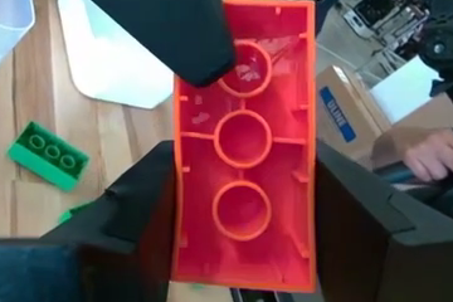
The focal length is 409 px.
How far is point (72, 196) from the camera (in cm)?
37.2
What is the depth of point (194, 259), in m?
0.10
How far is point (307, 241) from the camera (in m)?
0.09
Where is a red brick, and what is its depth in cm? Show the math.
Position in the image: (247, 157)
Edges: (174, 144), (315, 144)
Span in the image = 315 - 174 = 141 px
Real span: about 3.2 cm
Distance from the camera = focal length * real span / span in the image = 409 * 3.2 / 141 = 9.3 cm
